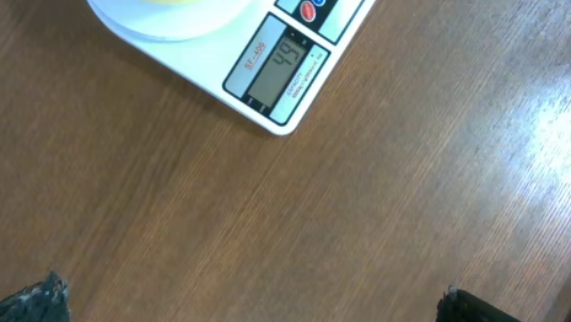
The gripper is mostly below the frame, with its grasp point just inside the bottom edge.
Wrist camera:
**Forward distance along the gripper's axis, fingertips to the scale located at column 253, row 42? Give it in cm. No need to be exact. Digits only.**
23

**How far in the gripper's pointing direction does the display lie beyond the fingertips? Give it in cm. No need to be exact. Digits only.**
23

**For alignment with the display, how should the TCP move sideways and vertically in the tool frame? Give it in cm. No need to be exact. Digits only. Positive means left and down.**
-2, -2

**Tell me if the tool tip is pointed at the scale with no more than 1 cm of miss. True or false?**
False.

